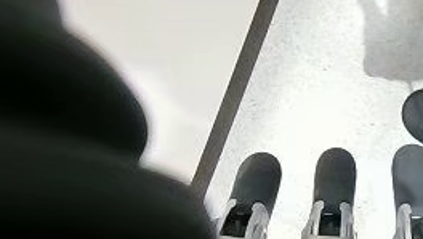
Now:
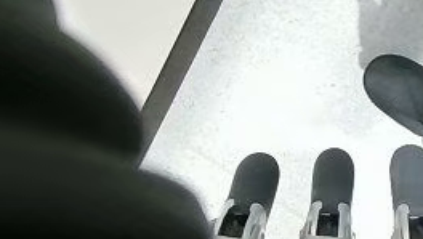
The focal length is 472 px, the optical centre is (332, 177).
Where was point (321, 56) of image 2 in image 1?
[357, 98]
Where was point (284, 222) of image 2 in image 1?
out of view
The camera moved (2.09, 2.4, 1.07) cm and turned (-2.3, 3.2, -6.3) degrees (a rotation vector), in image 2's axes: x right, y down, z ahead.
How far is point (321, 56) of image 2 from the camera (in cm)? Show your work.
In image 1: (357, 98)
Lens distortion: small
Corrected for the turn = (357, 98) rotated by (2.3, -3.2, 6.3) degrees = (340, 80)
Parallax in y = 80 - 56 = 24 px
Pixels from centre = 80 - 177 = -97 px
Depth = (focal length × move down - pixels from centre × move ahead) / parallax = (472 × 2.4 - (-97) × 1.07) / 24 = (1132.8 - (-103.79)) / 24 = 1236.59 / 24 = 51.5 cm
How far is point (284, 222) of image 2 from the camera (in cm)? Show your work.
In image 1: out of view, so can't triangulate
Depth ≈ 53.9 cm
